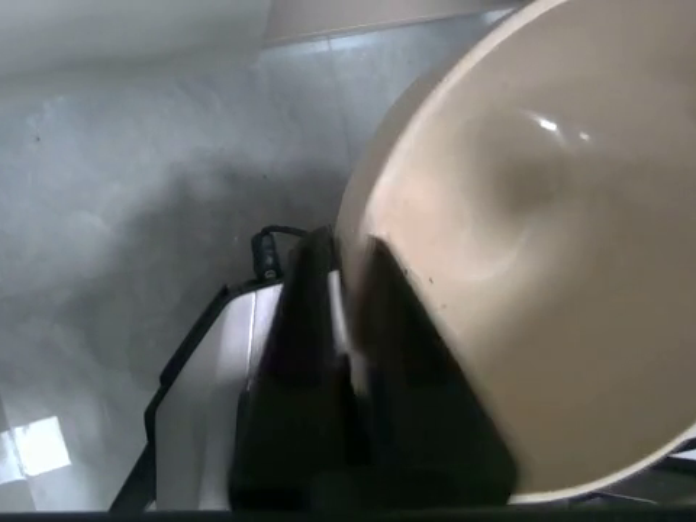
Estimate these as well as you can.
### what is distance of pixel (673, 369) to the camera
Around 16.2 centimetres.

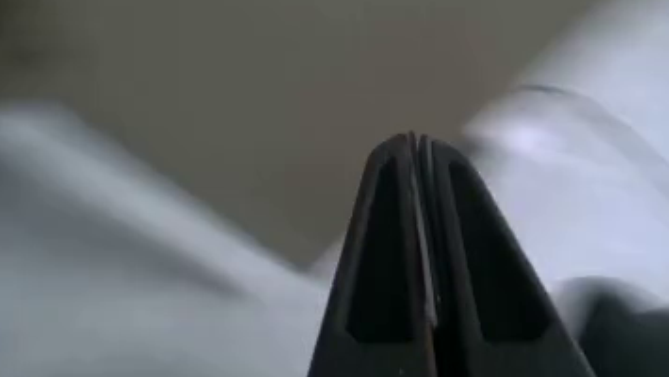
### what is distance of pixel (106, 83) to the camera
Around 62.5 centimetres.

